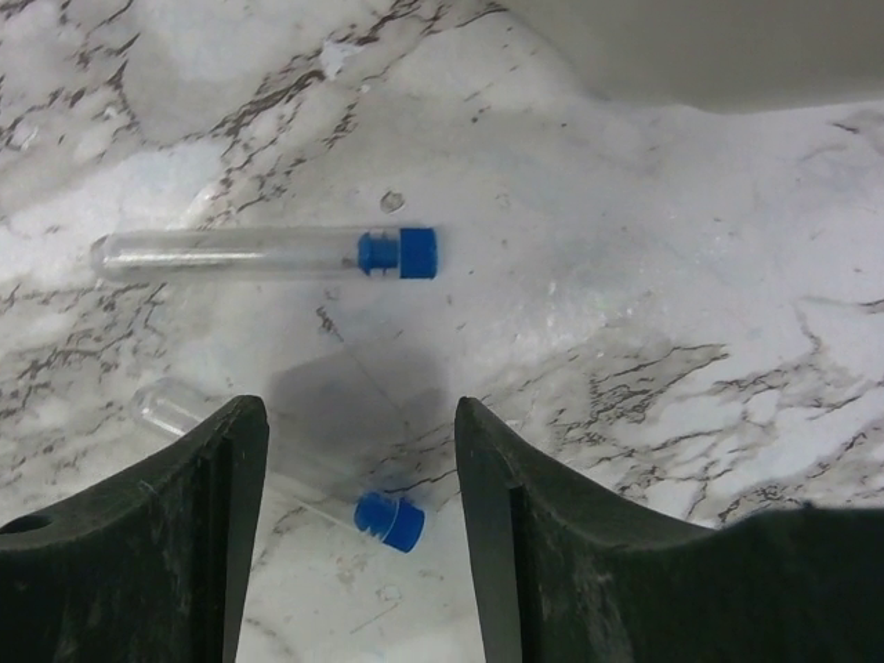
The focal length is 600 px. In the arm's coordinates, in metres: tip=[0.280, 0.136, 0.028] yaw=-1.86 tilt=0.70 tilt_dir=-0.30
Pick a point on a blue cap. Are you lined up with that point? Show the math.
Blue cap: at (387, 517)
Where the gripper would land, going straight down: (361, 395)
Offset right in the image ≈ 0.007 m
Offset up in the image ≈ -0.032 m
Image right, in the arm's axes = (cos(yaw), sin(yaw)) = (cos(-1.86), sin(-1.86)) = (-0.285, -0.958)
Image up, in the arm's axes = (-sin(yaw), cos(yaw)) = (0.958, -0.285)
Move = offset right · image right + offset up · image up = 0.007 · (-0.285, -0.958) + (-0.032) · (0.958, -0.285) = (-0.033, 0.002) m
Goal = tip + move = (0.280, 0.136) + (-0.033, 0.002) = (0.247, 0.138) m
Distance to move = √((-0.033)² + 0.002²) = 0.033 m
Lined up (within 0.02 m)? 0.033 ≥ 0.02, so no
